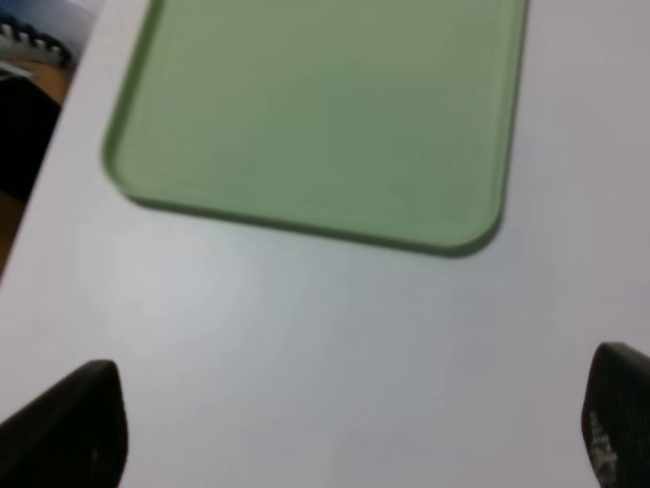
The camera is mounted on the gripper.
Determine whether point x=60, y=219 is located at a distance greater than 200mm from the camera. Reply YES or NO.
YES
i need the depth for point x=405, y=404
Give it in millimetres. Use a full sentence.
Measured from the camera, point x=405, y=404 is 357mm away.
Estimate depth: point x=343, y=379. Give it in millimetres. Use a full sentence.
The estimated depth of point x=343, y=379 from the camera is 363mm.
please estimate depth for point x=473, y=62
Give it in millimetres. Use a full sentence.
Seen from the camera, point x=473, y=62 lies at a depth of 432mm.
